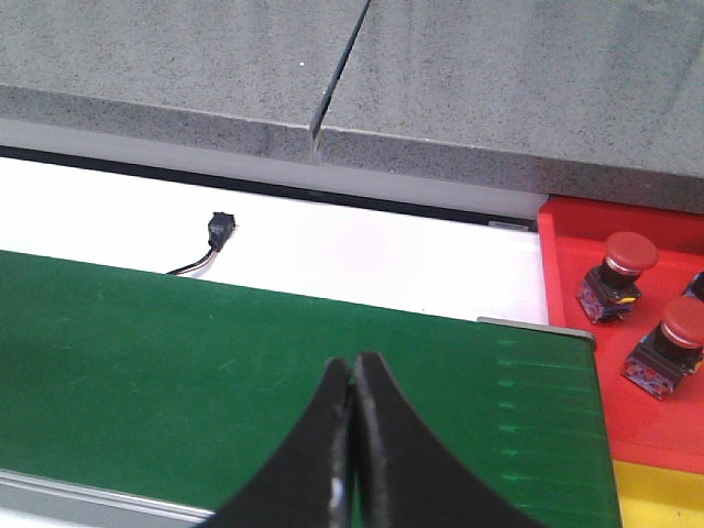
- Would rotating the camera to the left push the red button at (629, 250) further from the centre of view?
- Yes.
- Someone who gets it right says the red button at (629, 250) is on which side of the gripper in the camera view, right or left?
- Right.
